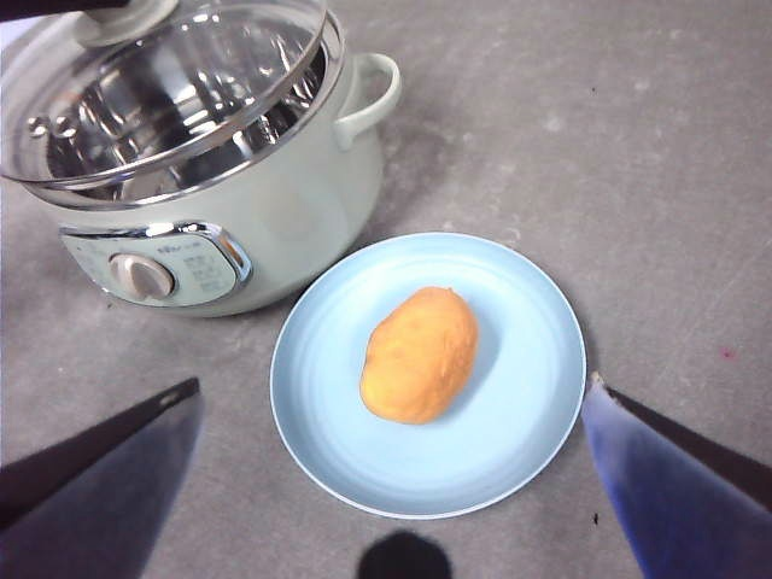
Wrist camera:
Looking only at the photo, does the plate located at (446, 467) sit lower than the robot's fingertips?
Yep.

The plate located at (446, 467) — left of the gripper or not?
Nope.

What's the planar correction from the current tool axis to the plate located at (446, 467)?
0.031 m right / 0.145 m down.

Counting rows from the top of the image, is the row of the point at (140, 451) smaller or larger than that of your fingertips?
Larger.

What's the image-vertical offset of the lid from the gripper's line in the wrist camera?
0.044 m up.

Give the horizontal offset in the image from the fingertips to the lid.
0.234 m left.

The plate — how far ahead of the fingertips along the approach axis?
Roughly 0.148 m.

